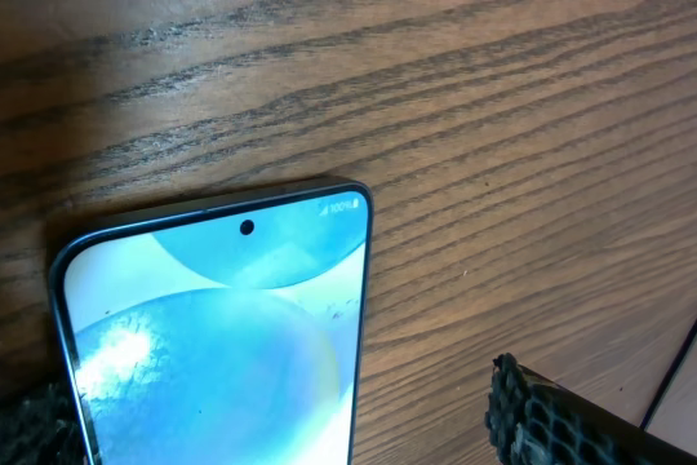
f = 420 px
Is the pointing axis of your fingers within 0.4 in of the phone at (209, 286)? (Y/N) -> N.
